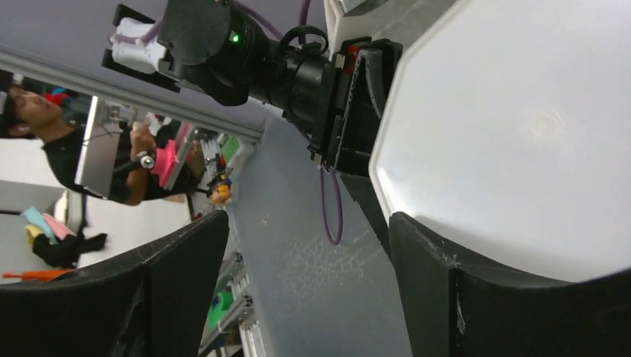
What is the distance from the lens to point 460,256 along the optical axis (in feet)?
0.291

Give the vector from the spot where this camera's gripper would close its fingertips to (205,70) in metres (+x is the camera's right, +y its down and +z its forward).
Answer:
(-0.076, -0.094, 0.077)

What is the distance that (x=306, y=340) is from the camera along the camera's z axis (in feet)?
1.942

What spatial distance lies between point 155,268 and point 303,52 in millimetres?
229

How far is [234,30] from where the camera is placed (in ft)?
0.706

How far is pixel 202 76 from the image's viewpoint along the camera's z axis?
0.236m

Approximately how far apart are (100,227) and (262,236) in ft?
8.772

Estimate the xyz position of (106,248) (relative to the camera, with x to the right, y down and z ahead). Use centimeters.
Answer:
(-182.6, 60.4, 272.0)

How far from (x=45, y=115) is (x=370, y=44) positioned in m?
1.627

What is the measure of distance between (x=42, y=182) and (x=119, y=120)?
7.842ft

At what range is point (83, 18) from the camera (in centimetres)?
52.8

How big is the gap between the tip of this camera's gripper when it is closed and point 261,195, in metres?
0.685

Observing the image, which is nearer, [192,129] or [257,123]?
[257,123]

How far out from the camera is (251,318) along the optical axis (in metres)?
0.746

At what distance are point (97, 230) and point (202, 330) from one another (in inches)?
128.38

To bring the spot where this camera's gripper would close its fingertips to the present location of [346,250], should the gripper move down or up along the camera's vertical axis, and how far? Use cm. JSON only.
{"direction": "down", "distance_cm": 10.8}

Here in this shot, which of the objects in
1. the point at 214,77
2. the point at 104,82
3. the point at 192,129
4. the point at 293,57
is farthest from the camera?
the point at 192,129

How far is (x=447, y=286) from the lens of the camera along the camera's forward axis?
3.19 inches

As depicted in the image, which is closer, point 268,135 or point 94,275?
point 94,275

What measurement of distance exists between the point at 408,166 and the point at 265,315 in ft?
2.167

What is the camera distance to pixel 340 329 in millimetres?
535

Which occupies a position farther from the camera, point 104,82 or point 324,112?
point 104,82

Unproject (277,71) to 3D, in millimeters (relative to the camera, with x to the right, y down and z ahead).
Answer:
(-36, -88, 269)

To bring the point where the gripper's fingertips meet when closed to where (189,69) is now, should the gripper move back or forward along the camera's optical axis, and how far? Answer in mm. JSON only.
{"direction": "forward", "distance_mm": 75}

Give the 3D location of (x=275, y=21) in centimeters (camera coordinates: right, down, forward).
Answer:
(-10.0, -33.9, 70.3)

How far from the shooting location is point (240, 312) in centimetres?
75.4

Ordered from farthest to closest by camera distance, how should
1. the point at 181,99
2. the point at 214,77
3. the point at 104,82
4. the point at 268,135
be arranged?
the point at 268,135 > the point at 181,99 > the point at 104,82 > the point at 214,77
